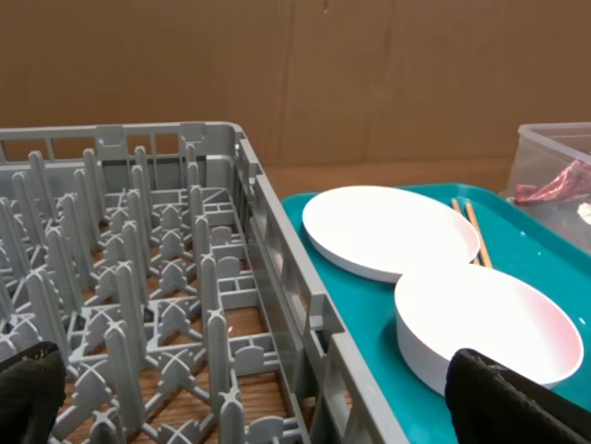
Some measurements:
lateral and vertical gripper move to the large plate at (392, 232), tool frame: Right: 153 mm, then down: 137 mm.
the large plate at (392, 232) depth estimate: 455 mm.
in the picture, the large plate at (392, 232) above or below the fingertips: Above.
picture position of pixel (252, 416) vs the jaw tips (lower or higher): Lower.
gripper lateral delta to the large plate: Right: 153 mm.
